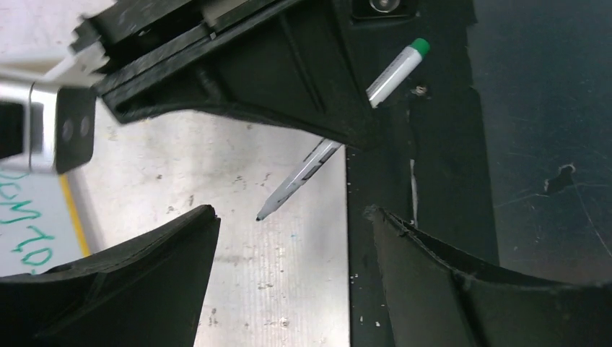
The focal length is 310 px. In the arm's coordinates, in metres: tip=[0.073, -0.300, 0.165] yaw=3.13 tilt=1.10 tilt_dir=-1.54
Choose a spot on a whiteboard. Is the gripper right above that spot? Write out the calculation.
Whiteboard: at (43, 243)
Going straight down, the gripper lands at: (316, 229)
Offset right in the image ≈ -0.242 m
Offset up in the image ≈ -0.017 m
Image right, in the arm's axes = (cos(yaw), sin(yaw)) = (cos(3.13), sin(3.13)) = (-1.000, 0.012)
Image up, in the arm's axes = (-sin(yaw), cos(yaw)) = (-0.012, -1.000)
Move = offset right · image right + offset up · image up = -0.242 · (-1.000, 0.012) + (-0.017) · (-0.012, -1.000) = (0.242, 0.014) m
Target = tip + move = (0.073, -0.300) + (0.242, 0.014) = (0.315, -0.286) m
Length of the move = √(0.242² + 0.014²) = 0.242 m
Lined up (within 0.02 m)? 0.242 ≥ 0.02, so no
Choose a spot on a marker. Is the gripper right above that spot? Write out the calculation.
Marker: at (408, 59)
Going straight down, the gripper lands at: (316, 229)
Offset right in the image ≈ 0.059 m
Offset up in the image ≈ 0.079 m
Image right, in the arm's axes = (cos(yaw), sin(yaw)) = (cos(3.13), sin(3.13)) = (-1.000, 0.012)
Image up, in the arm's axes = (-sin(yaw), cos(yaw)) = (-0.012, -1.000)
Move = offset right · image right + offset up · image up = 0.059 · (-1.000, 0.012) + 0.079 · (-0.012, -1.000) = (-0.060, -0.078) m
Target = tip + move = (0.073, -0.300) + (-0.060, -0.078) = (0.013, -0.378) m
Length of the move = √((-0.060)² + (-0.078)²) = 0.098 m
Lined up (within 0.02 m)? 0.098 ≥ 0.02, so no
